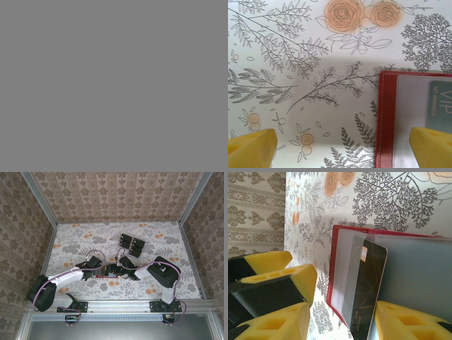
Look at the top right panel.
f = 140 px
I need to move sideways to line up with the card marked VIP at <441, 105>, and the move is 8.6 centimeters to the right.
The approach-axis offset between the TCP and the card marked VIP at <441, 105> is 2.9 centimeters.
